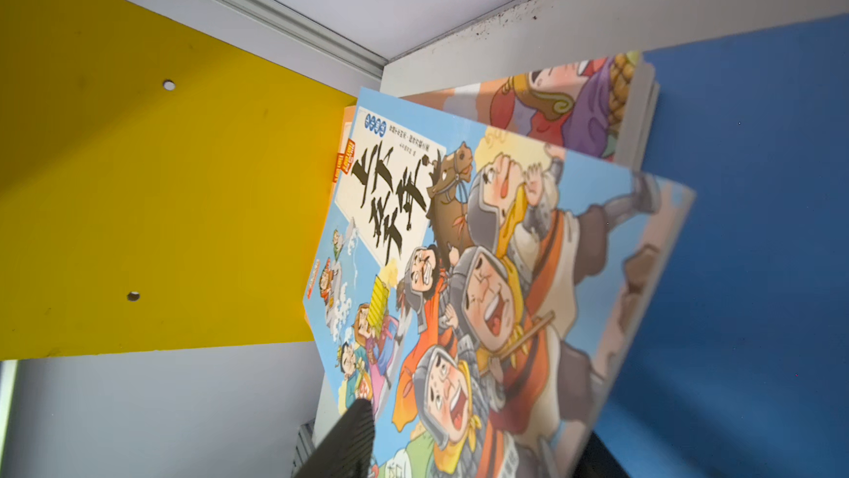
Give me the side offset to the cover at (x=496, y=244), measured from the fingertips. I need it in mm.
11 millimetres right
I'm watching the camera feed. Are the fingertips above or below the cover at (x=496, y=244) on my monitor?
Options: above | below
below
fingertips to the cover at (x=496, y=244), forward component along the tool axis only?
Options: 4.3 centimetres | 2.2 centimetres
2.2 centimetres
